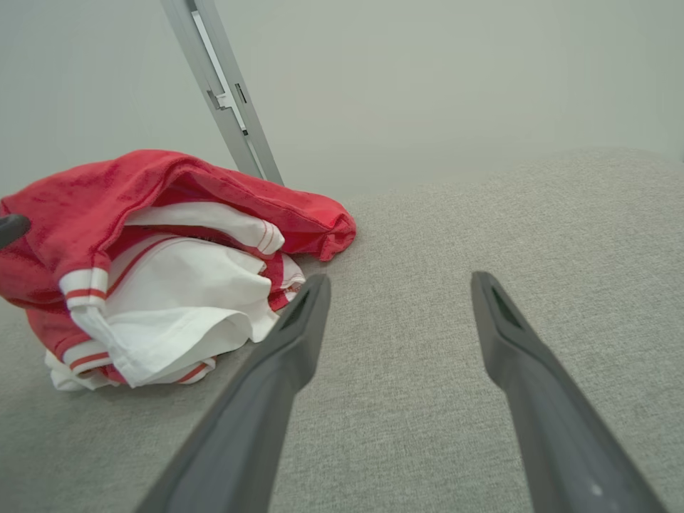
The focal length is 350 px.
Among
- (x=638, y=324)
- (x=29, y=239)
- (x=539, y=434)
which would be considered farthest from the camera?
(x=29, y=239)

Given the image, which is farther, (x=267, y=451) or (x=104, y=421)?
(x=104, y=421)

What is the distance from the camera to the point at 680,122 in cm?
67.6

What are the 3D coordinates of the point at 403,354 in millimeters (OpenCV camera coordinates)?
(39, 62, 218)

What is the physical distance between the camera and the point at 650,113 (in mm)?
670

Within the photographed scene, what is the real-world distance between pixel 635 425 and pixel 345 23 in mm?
688

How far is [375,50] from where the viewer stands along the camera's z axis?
63.3cm

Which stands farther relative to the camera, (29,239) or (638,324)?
(29,239)

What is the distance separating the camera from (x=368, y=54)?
636 mm

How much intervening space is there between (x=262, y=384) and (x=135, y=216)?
181mm

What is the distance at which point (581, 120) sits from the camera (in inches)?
26.96

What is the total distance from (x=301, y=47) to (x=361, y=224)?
1.446ft

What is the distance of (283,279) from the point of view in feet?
0.951

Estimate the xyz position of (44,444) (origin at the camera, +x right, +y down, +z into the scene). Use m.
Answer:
(-0.194, 0.123, 0.245)

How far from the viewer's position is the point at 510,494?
14.5cm

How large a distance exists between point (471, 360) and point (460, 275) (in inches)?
3.08

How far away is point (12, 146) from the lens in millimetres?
747

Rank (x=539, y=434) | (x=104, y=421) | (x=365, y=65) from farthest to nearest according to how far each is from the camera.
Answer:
(x=365, y=65), (x=104, y=421), (x=539, y=434)

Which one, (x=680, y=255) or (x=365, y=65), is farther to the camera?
(x=365, y=65)

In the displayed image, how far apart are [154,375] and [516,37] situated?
2.477 feet

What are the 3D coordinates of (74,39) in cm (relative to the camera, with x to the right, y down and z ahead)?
(-46.3, -37.7, 64.4)

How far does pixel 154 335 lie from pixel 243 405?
0.168m

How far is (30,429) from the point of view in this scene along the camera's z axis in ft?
0.851
